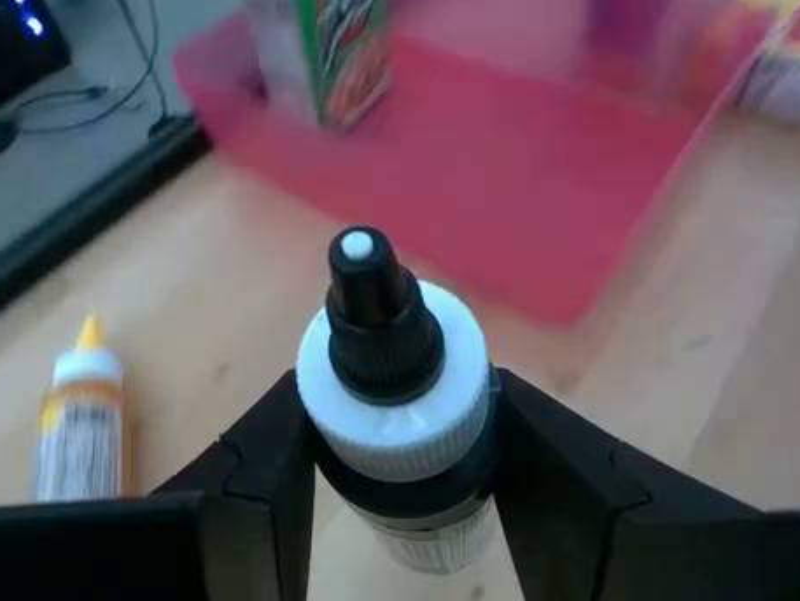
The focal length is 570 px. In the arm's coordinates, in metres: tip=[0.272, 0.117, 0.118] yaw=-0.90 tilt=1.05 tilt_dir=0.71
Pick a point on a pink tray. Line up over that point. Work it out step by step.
Pink tray: at (564, 74)
Going straight down, the gripper lands at: (407, 561)
Gap right in the image ≈ 0.114 m
Gap up in the image ≈ 0.269 m
Image right, in the arm's axes = (cos(yaw), sin(yaw)) = (cos(-0.90), sin(-0.90)) = (0.622, -0.783)
Image up, in the arm's axes = (-sin(yaw), cos(yaw)) = (0.783, 0.622)
Move = gap right × image right + gap up × image up = 0.114 × (0.622, -0.783) + 0.269 × (0.783, 0.622) = (0.282, 0.078) m
Goal = tip + move = (0.272, 0.117) + (0.282, 0.078) = (0.554, 0.195) m
Length of the move = √(0.282² + 0.078²) = 0.293 m
Lined up to begin with (within 0.02 m)? 0.293 ≥ 0.02, so no
